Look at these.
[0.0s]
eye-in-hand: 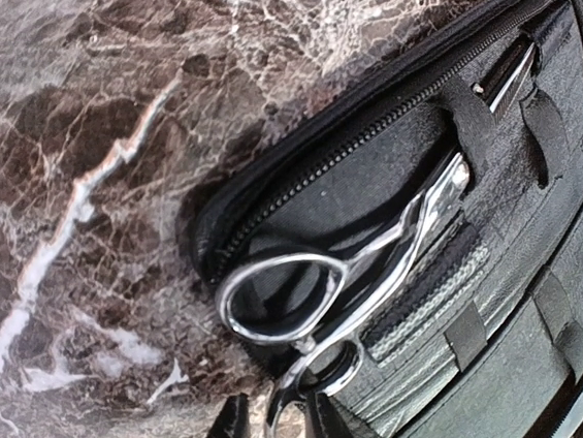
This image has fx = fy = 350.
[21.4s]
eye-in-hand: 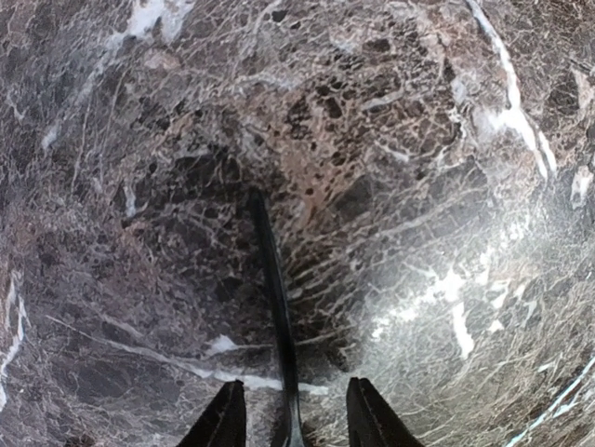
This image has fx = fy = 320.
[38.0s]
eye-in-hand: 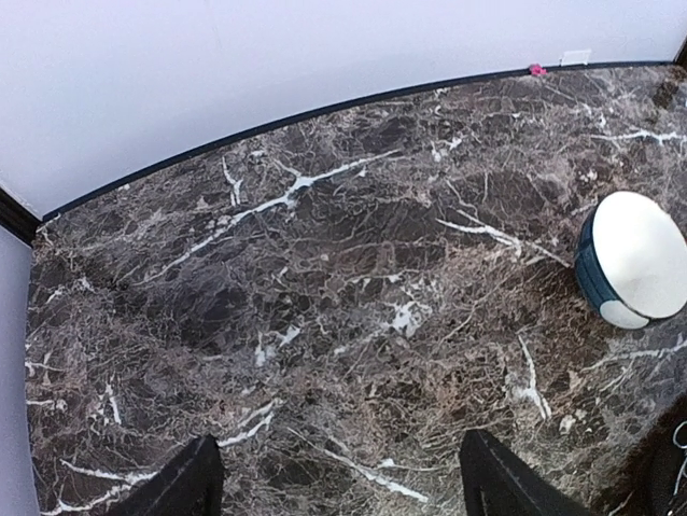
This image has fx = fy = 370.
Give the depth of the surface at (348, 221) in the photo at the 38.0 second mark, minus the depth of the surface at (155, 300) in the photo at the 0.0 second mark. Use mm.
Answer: 245mm
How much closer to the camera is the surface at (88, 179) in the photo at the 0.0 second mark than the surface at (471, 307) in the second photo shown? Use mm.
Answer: 26mm
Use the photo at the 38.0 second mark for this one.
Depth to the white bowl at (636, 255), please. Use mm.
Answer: 261mm
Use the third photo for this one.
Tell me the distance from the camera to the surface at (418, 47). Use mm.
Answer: 378mm
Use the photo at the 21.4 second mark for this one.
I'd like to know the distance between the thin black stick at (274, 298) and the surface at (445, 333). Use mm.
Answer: 61mm
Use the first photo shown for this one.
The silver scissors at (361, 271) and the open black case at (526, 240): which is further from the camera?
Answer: The open black case
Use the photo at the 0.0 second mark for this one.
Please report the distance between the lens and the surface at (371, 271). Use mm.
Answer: 99mm
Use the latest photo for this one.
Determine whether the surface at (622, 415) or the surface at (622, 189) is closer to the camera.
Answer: The surface at (622, 415)
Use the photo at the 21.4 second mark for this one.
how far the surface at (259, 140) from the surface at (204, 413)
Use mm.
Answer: 74mm
